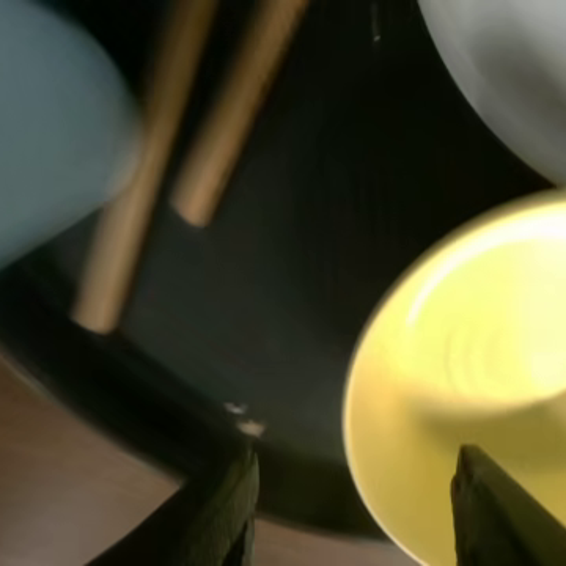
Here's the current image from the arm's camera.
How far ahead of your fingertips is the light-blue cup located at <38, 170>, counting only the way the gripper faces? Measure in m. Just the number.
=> 0.040
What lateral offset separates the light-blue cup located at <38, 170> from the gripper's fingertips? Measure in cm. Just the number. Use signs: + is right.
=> -6.9
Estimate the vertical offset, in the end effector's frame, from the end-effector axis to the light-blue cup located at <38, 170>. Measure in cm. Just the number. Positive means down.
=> -4.7
